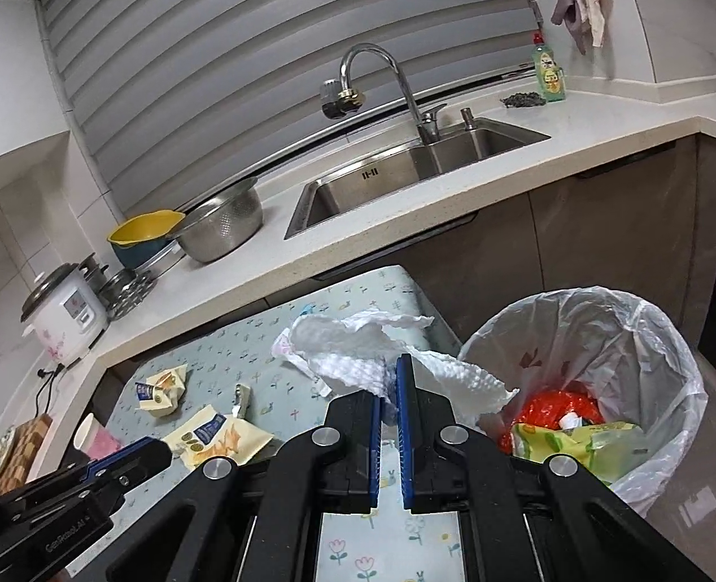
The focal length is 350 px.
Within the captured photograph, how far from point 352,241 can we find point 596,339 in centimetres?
38.5

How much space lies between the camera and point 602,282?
635mm

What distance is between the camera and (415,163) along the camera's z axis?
949 millimetres

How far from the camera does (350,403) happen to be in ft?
0.325

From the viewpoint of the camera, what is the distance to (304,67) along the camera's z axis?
2.969ft

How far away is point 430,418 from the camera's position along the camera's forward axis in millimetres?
89

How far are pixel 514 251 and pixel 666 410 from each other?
0.416 meters

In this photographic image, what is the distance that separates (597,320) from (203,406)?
0.534 m

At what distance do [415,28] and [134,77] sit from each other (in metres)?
0.949

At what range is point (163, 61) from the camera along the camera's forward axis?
2.741 feet

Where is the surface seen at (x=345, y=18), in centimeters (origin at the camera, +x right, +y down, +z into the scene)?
(-5.8, -81.7, 82.3)

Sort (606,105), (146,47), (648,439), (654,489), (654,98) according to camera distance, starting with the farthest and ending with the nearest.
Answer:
(146,47)
(606,105)
(654,98)
(648,439)
(654,489)

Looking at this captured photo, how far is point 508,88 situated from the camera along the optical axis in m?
0.913

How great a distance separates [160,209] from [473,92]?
115.8cm

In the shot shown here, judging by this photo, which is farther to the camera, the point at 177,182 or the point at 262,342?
the point at 177,182

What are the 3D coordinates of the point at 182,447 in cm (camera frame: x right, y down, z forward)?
(-21.2, 18.5, 34.8)

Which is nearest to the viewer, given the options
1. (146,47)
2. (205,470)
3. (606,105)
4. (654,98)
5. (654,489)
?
(205,470)

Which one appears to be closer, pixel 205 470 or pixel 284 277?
pixel 205 470

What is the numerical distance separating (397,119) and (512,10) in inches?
22.76

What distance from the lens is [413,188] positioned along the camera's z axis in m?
0.608

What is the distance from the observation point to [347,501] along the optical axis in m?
0.069

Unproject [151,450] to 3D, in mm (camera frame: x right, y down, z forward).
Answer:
(-117, 88, 156)

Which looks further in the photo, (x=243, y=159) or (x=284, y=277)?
(x=243, y=159)
